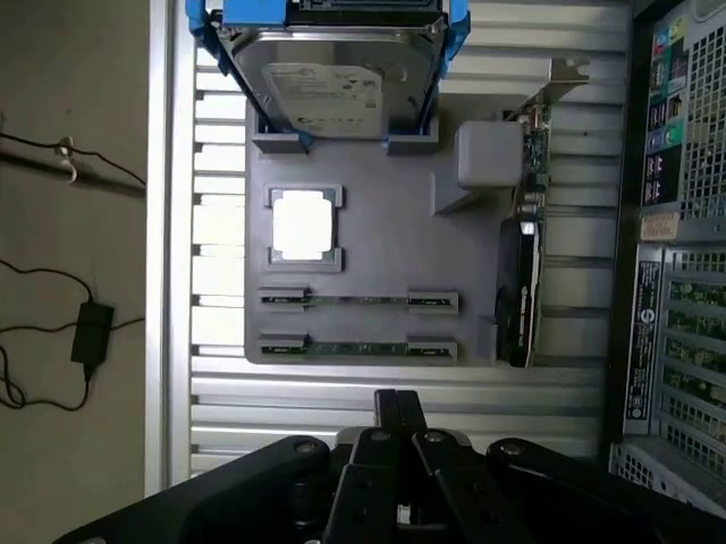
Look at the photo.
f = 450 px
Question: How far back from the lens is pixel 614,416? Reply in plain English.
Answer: 33 cm, roughly.

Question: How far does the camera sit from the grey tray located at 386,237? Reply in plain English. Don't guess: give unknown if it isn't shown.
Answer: I'd estimate 34 cm.

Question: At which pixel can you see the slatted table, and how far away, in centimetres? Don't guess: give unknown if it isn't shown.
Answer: 285,387, 35 cm

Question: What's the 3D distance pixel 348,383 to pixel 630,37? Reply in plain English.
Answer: 33 cm or so.

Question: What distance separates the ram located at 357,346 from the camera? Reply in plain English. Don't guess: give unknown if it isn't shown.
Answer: Somewhere near 34 cm.

